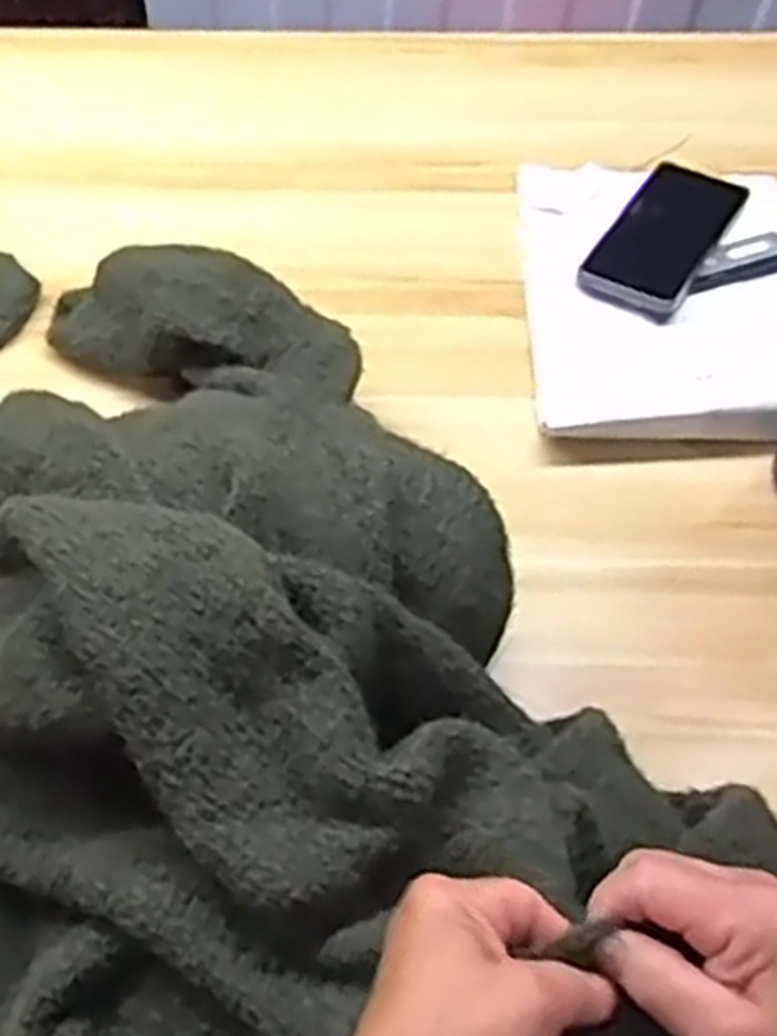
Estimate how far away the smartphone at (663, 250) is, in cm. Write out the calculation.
Opposite edges: (701, 172), (618, 304)
Real size across the view ~ 12.0 cm
Size in pixels = sqrt((701 - 618)**2 + (304 - 172)**2) = 156 px
Focal length ~ 1170 px
Distance = focal length * real size / size in pixels = 1170 * 12.0 / 156 = 90.0 cm
